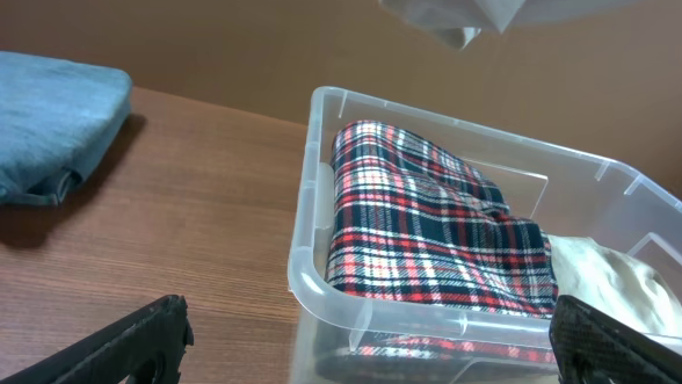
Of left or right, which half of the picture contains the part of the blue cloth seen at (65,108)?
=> left
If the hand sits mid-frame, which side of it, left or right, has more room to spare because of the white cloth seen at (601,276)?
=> left
